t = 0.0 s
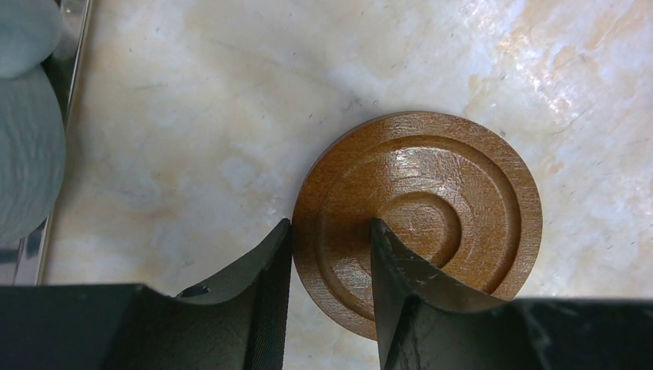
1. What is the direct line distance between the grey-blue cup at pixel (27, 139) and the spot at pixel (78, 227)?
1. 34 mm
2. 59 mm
2
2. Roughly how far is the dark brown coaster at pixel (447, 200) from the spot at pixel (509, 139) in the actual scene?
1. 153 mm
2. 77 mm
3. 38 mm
3
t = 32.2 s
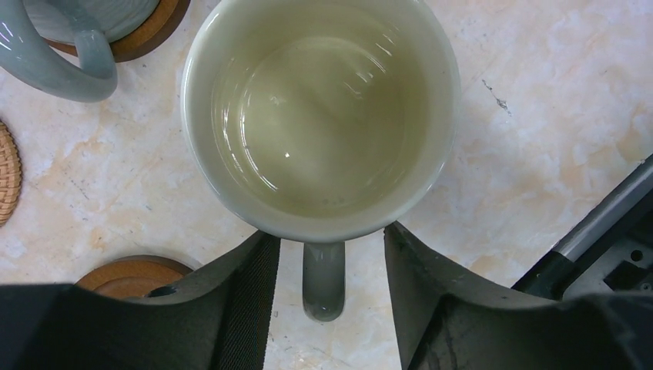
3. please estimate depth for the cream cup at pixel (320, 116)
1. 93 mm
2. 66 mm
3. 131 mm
3
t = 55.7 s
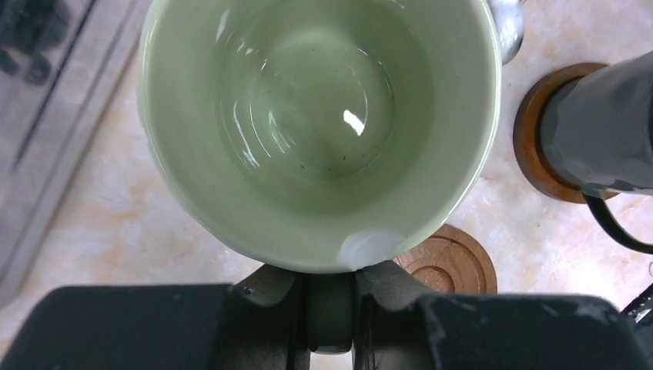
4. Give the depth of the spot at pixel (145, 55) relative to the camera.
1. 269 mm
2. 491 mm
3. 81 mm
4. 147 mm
3
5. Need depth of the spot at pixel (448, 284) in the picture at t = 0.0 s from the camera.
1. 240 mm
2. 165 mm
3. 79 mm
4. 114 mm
3
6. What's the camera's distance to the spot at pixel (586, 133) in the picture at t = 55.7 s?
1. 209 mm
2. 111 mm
1
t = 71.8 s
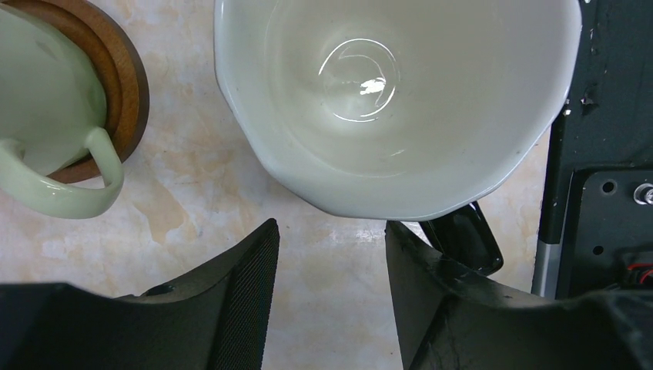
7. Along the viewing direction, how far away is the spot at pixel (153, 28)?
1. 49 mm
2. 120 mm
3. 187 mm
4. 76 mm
3
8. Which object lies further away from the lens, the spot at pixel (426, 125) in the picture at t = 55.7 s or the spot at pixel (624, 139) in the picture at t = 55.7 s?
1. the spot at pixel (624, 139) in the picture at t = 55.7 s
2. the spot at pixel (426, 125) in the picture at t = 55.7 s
1
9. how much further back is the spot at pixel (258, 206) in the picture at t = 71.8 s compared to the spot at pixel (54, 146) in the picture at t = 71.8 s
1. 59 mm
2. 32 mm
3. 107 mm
1
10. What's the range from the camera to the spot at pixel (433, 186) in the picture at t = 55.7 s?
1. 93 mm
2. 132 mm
1
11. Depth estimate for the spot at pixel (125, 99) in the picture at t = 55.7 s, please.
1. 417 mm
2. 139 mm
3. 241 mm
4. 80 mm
3
